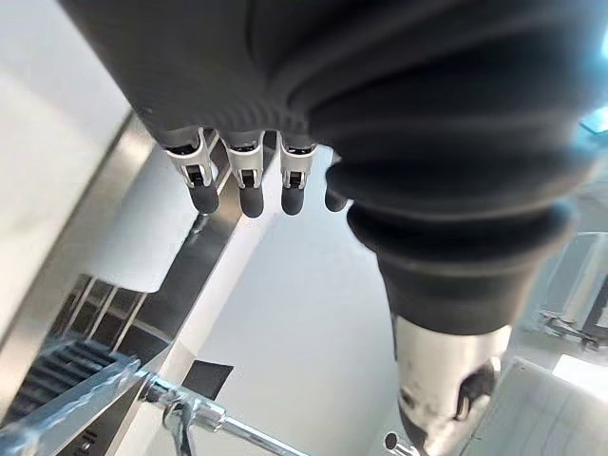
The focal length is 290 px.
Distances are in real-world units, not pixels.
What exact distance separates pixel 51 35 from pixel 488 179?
0.16m

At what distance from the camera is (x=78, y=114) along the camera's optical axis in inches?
5.48

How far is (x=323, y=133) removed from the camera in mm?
74

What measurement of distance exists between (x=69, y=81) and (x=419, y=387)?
191 millimetres

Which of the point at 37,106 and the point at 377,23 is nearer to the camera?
the point at 377,23

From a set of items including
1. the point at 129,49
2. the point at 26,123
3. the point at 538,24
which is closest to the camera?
the point at 538,24

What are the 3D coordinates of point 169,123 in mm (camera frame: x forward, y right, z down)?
(95, -48, -38)

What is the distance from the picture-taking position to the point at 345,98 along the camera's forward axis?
0.07m

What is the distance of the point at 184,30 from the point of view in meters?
0.06

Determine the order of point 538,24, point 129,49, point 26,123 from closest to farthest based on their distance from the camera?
1. point 538,24
2. point 129,49
3. point 26,123

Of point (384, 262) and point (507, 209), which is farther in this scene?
point (384, 262)

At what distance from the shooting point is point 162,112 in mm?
90

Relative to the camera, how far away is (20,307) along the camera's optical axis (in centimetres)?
16.6

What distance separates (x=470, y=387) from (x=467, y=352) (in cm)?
2.3

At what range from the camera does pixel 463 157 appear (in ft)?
0.20

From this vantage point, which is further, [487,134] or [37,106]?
[37,106]

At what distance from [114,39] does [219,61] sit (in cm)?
2.4

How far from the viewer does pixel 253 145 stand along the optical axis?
140mm

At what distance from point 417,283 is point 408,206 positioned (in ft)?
0.07

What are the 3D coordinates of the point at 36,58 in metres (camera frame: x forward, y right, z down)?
(0.108, -0.106, -0.068)

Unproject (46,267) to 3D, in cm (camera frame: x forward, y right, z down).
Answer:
(16.8, -15.7, 1.8)

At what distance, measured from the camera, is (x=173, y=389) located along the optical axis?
16.96 inches

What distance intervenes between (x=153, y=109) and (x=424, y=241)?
0.289ft
